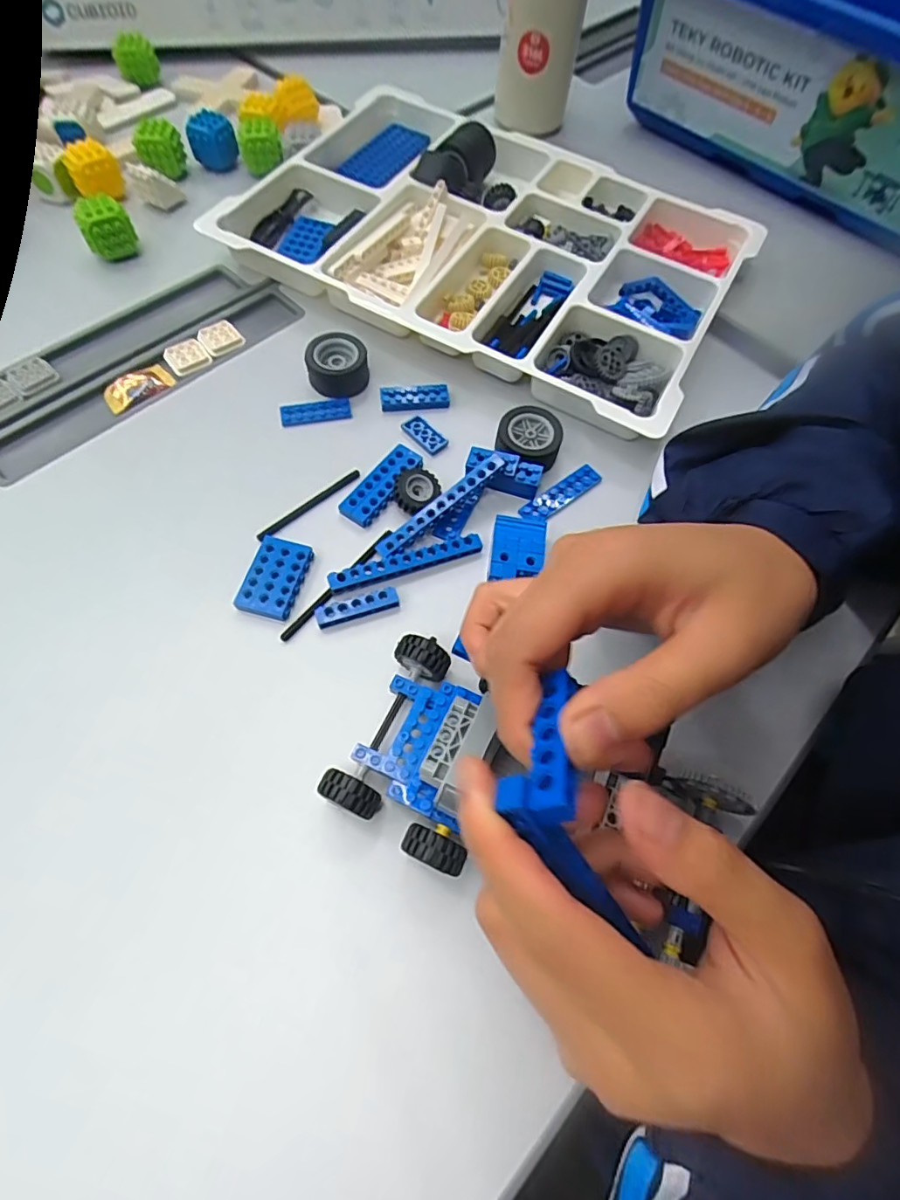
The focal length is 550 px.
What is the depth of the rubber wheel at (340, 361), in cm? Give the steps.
Opposite edges: (336, 332), (336, 398)
Actual size ≈ 4.7 cm
Size in the image = 398 − 332 = 66 px
Depth = focal length × actual size / size in the image = 550 × 4.7 / 66 = 39.2 cm
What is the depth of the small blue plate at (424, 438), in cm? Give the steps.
Opposite edges: (407, 420), (442, 451)
Actual size ≈ 3.2 cm
Size in the image = √((442 − 407)² + (451 − 420)²) = 47 px
Depth = focal length × actual size / size in the image = 550 × 3.2 / 47 = 37.4 cm
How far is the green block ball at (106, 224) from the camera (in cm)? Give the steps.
Opposite edges: (90, 196), (123, 261)
Actual size ≈ 5.6 cm
Size in the image = √((123 − 90)² + (261 − 196)²) = 73 px
Depth = focal length × actual size / size in the image = 550 × 5.6 / 73 = 42.2 cm
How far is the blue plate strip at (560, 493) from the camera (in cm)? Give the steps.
Opposite edges: (522, 517), (593, 468)
Actual size ≈ 5.7 cm
Size in the image = √((593 − 522)² + (517 − 468)²) = 86 px
Depth = focal length × actual size / size in the image = 550 × 5.7 / 86 = 36.5 cm
